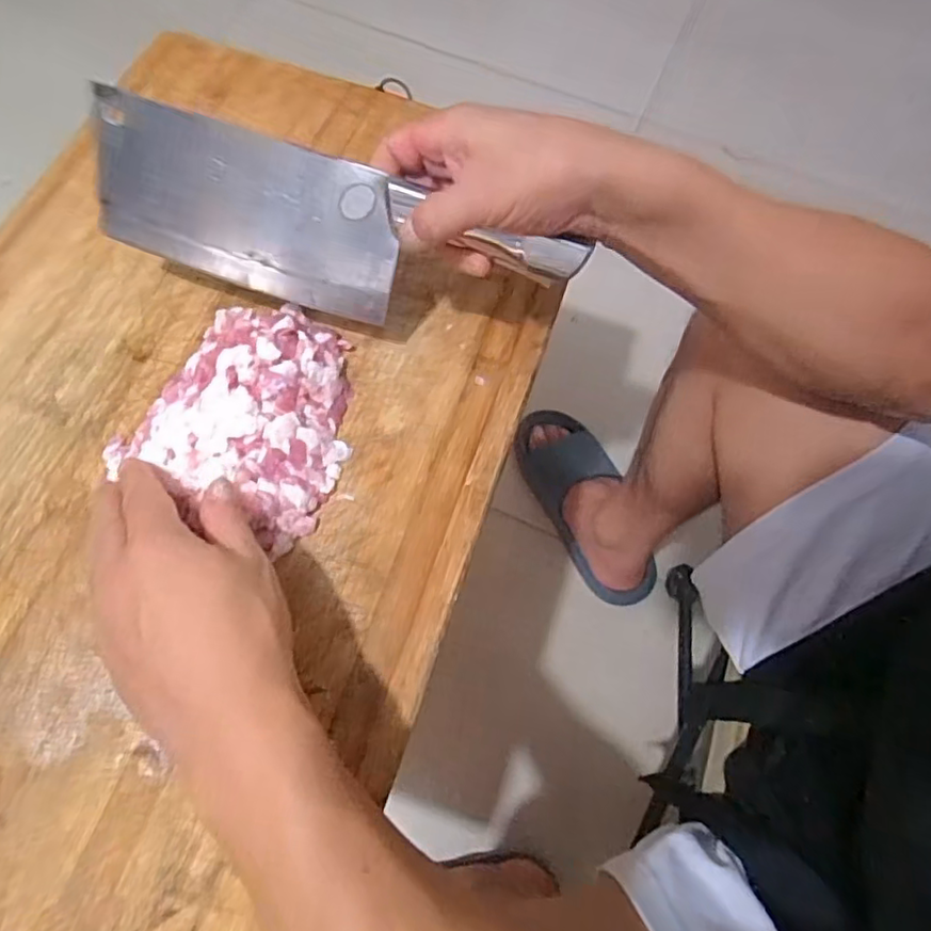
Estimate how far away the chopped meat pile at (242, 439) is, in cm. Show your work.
Endpoints: (283, 307), (188, 502)
Real span ≈ 13.2 cm
Span in the image = √((283 - 188)² + (502 - 307)²) = 217 px
Focal length ≈ 650 px
Distance = focal length · real span / span in the image = 650 · 13.2 / 217 = 39.5 cm
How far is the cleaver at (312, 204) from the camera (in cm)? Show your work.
Endpoints: (92, 112), (584, 267)
Real span ≈ 30.4 cm
Span in the image = √((584 - 92)² + (267 - 112)²) = 516 px
Distance = focal length · real span / span in the image = 650 · 30.4 / 516 = 38.3 cm
